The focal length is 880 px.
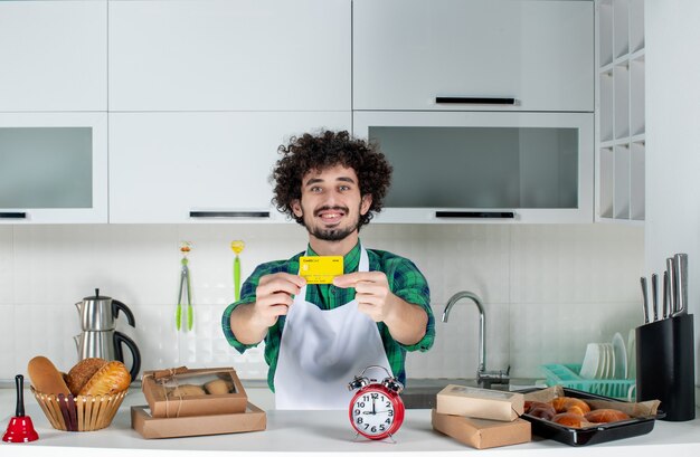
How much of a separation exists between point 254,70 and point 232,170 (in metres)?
0.32

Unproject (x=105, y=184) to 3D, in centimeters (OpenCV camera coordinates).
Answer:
(-76, -14, 275)

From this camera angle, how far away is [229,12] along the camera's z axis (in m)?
2.75

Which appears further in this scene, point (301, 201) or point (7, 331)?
point (7, 331)

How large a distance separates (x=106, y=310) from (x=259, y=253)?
559mm

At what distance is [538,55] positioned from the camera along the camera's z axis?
2793 mm

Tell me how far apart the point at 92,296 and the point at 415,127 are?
125 centimetres

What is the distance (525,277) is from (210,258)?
3.71 ft

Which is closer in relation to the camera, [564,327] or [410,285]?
[410,285]

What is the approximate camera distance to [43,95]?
2752mm

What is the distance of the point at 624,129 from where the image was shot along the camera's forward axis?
266 centimetres

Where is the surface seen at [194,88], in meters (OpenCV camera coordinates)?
(-0.49, -0.44, 2.75)

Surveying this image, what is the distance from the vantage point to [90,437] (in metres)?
1.63

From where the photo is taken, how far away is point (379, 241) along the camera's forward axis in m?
3.14

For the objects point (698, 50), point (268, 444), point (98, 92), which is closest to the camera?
point (268, 444)

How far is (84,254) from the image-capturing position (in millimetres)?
3143

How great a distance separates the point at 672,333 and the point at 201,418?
3.31ft

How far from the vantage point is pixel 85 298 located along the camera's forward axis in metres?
2.97

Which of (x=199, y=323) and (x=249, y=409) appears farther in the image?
(x=199, y=323)

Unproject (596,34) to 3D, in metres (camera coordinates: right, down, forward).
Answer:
(0.79, -0.62, 2.81)

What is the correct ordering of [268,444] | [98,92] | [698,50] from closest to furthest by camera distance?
[268,444], [698,50], [98,92]

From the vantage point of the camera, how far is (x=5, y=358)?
10.3 feet

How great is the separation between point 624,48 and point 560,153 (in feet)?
1.27
